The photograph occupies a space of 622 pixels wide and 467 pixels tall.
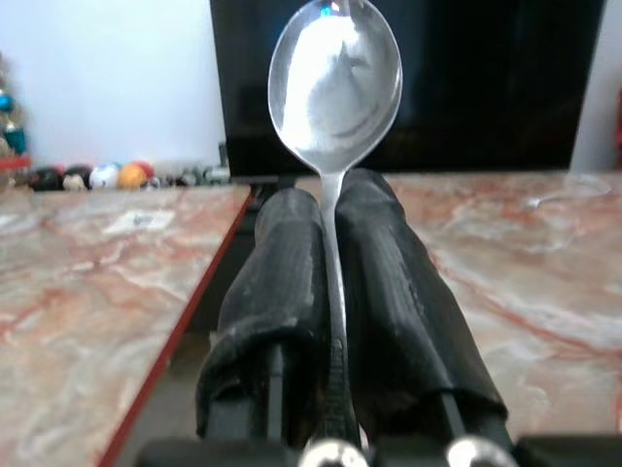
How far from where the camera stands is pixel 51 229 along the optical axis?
0.627 metres

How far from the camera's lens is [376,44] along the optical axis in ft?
0.374

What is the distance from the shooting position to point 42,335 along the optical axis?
35.7 centimetres

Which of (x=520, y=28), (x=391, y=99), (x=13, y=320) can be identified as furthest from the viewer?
(x=520, y=28)

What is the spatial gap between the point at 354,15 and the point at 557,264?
1.543ft

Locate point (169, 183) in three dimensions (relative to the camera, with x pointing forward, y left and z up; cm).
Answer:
(126.0, 46.8, 15.6)

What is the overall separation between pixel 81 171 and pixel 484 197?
3.900 ft

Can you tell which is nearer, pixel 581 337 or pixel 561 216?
pixel 581 337

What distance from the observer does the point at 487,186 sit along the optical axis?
0.816 m

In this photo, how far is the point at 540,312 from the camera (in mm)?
375

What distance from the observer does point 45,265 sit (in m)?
0.499

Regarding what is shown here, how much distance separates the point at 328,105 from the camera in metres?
0.117

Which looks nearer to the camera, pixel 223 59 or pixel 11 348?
pixel 11 348

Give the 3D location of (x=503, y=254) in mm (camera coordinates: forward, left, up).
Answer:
(500, -244, -30)

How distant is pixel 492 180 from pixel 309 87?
2.780 feet

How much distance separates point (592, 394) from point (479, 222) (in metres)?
0.360

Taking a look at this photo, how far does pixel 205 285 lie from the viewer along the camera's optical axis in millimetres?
447

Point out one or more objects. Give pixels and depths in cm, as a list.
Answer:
- spoon (335, 74): 11.6 cm
